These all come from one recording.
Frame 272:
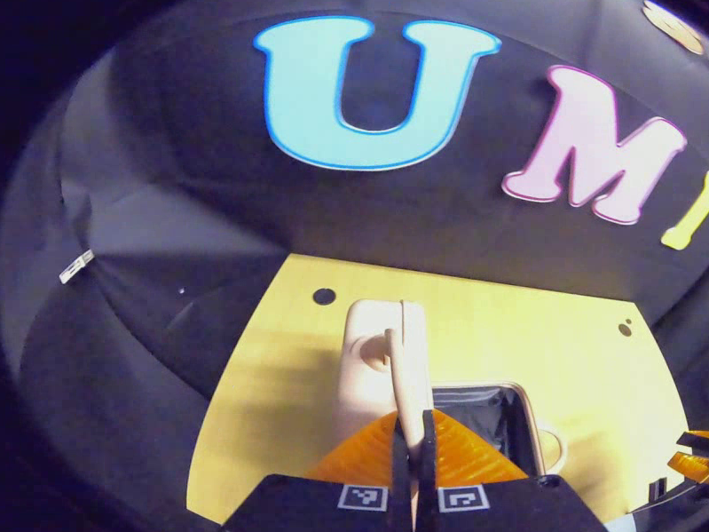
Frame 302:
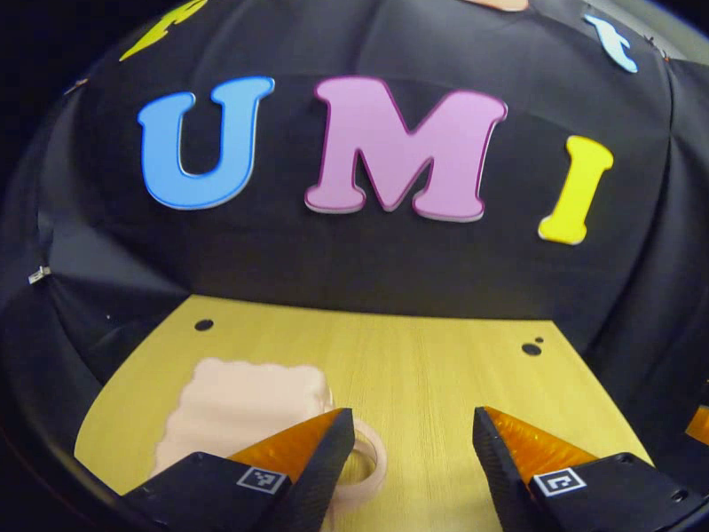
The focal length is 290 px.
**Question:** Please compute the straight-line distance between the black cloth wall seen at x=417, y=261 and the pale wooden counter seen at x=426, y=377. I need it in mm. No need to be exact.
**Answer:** 283 mm

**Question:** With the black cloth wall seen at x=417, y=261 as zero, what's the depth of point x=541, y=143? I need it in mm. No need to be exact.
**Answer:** -203 mm

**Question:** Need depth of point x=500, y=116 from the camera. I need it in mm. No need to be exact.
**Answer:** 391 mm

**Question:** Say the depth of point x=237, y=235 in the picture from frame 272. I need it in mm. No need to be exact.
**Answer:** 685 mm

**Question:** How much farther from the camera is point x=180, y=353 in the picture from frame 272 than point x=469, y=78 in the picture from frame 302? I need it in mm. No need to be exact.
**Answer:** 246 mm

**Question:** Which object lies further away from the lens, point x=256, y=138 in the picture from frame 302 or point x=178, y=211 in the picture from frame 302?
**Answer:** Point x=178, y=211 in the picture from frame 302

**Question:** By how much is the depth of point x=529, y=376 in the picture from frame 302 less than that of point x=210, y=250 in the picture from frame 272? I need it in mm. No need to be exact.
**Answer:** 161 mm

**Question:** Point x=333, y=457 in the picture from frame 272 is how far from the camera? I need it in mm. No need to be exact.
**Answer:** 87 mm

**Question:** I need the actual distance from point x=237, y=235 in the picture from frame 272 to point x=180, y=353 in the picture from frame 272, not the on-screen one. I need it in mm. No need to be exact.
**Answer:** 378 mm

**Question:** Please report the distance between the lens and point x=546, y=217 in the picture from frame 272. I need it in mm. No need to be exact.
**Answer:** 443 mm

